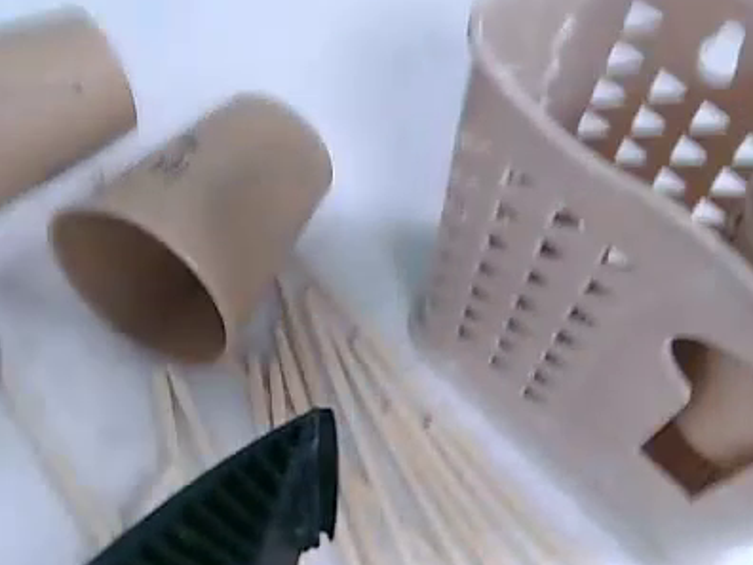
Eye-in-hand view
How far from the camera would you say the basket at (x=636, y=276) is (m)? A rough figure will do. 0.20
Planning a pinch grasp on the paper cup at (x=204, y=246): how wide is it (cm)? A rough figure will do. 6
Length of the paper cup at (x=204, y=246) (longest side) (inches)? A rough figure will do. 4
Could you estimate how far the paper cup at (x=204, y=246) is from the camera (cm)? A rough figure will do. 27
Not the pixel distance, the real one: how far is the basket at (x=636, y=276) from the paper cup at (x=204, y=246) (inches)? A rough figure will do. 5
